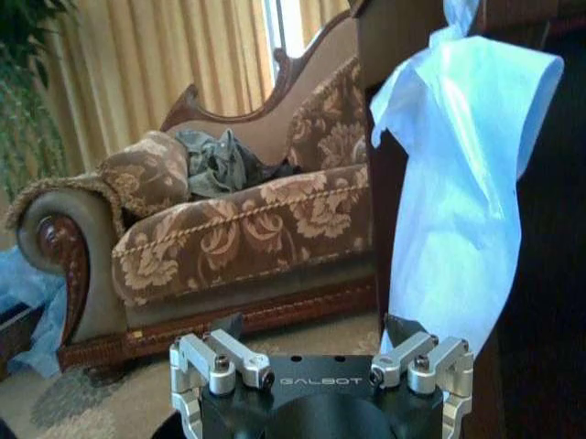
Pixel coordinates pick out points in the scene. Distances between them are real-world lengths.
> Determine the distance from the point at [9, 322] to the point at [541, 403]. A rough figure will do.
I get 187cm.
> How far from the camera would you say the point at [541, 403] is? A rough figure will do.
It's roughly 38cm from the lens.
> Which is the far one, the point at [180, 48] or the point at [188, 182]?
The point at [180, 48], it's more distant.
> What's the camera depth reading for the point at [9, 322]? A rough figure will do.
133cm.
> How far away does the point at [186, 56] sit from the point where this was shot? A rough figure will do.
Approximately 232cm.
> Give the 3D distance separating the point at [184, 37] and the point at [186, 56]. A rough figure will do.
I get 11cm.
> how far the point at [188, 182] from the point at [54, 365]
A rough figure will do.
It's about 85cm.
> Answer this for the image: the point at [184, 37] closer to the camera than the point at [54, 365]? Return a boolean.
False
